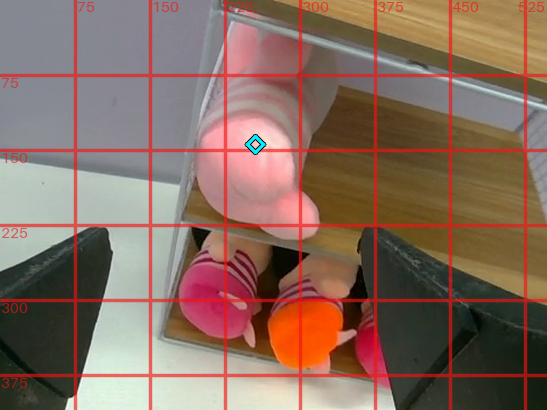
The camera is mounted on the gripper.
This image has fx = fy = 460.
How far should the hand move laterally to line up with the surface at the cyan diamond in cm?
right by 0.8 centimeters
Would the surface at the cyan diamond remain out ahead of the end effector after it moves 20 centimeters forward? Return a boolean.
false
